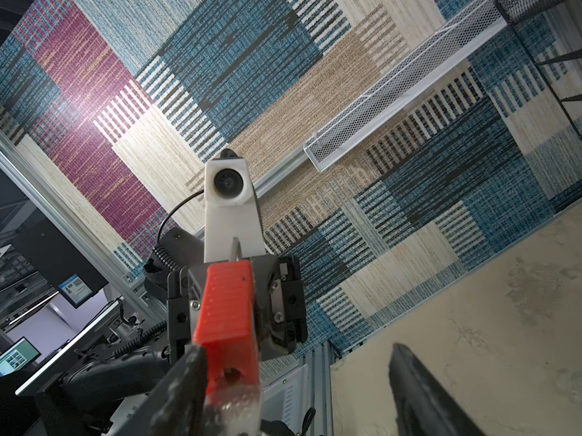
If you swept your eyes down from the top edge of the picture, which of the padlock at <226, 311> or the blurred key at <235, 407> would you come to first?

the padlock

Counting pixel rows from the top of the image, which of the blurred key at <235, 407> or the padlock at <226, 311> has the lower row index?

the padlock

